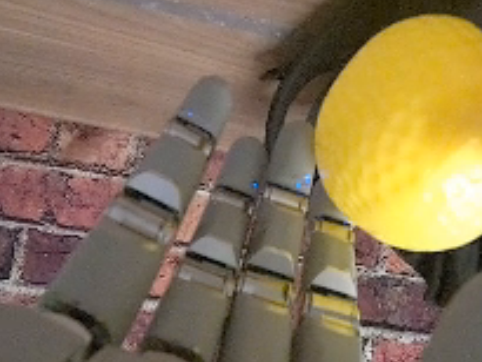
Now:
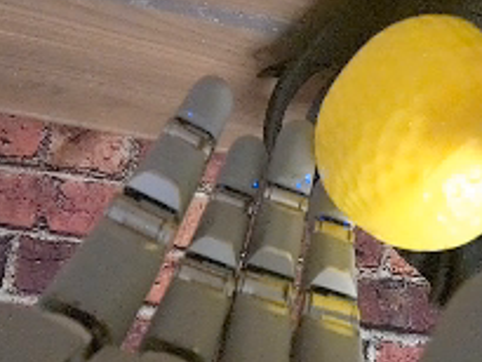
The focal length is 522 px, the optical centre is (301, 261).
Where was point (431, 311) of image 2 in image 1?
[427, 309]
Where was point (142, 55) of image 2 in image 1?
[150, 56]
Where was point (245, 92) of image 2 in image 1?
[247, 94]
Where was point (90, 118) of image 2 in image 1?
[98, 116]
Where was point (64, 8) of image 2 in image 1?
[77, 10]
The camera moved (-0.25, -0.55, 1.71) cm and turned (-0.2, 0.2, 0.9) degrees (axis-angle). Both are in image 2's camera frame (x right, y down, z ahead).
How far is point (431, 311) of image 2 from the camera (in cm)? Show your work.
Same point in image 1: (427, 309)
Lens distortion: small
Corrected for the turn = (427, 309) rotated by (0.2, -0.2, -0.9) degrees = (426, 305)
Parallax in y = 305 - 311 = -6 px, too small to triangulate
Estimated depth ≈ 65.4 cm
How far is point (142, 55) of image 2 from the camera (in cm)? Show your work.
Same point in image 1: (150, 56)
Lens distortion: small, but non-square pixels can throw off triangulation
Estimated depth ≈ 44.7 cm
